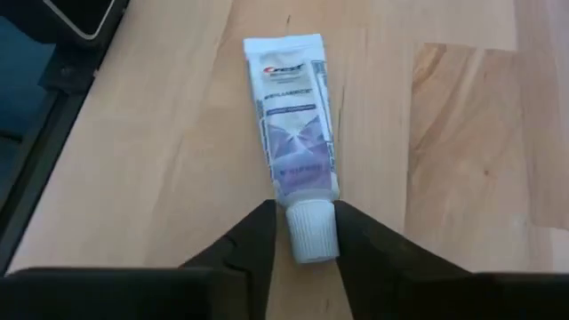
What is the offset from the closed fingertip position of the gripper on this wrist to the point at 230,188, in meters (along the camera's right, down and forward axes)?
(-0.031, -0.008, 0.006)

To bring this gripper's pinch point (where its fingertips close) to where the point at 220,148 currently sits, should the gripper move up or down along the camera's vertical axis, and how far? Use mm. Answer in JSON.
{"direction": "up", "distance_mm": 24}

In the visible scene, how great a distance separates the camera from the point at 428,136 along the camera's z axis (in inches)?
4.58

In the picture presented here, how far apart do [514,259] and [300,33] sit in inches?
4.95

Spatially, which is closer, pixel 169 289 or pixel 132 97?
pixel 169 289

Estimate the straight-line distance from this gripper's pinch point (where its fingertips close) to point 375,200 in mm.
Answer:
26

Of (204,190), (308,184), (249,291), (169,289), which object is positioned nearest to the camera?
(169,289)

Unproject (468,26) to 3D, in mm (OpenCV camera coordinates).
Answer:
(86, -63, 131)

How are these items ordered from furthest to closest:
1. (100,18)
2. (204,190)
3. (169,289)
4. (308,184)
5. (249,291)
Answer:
1. (100,18)
2. (204,190)
3. (308,184)
4. (249,291)
5. (169,289)

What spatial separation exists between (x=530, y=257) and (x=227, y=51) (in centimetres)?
14.7

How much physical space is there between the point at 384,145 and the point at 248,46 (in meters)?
0.074

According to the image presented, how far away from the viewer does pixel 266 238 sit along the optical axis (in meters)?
0.081

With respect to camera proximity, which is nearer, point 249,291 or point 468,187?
point 249,291

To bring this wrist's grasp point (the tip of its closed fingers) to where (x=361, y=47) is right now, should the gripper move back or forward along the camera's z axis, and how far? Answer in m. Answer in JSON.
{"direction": "forward", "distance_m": 0.023}

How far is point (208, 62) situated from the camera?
0.135 metres

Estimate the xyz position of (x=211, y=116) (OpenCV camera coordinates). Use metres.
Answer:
(-0.031, -0.020, 0.126)

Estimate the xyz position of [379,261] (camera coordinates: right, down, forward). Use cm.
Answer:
(2.2, 2.3, 6.6)

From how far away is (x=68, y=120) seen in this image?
13.0 cm

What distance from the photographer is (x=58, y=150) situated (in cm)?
12.6

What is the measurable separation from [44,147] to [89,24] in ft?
0.195

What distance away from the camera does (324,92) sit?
113mm

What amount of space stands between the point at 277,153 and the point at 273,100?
0.076ft

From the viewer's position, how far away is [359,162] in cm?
11.5

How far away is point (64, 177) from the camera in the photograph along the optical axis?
12.2 cm

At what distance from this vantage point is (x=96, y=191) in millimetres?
119

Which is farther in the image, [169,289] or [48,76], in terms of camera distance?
[48,76]

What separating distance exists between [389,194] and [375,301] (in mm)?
51
